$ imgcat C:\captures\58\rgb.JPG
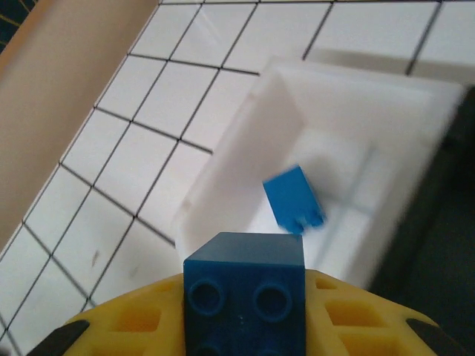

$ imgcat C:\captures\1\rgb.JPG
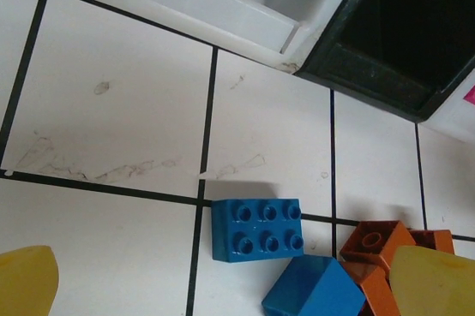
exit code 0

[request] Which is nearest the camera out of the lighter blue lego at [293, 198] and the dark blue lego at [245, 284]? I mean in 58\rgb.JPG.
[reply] The dark blue lego is nearer.
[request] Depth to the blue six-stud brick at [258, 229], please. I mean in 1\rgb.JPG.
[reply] Around 17.8 centimeters.
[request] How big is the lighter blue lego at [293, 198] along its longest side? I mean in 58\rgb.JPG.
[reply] It's 4.8 centimeters long.
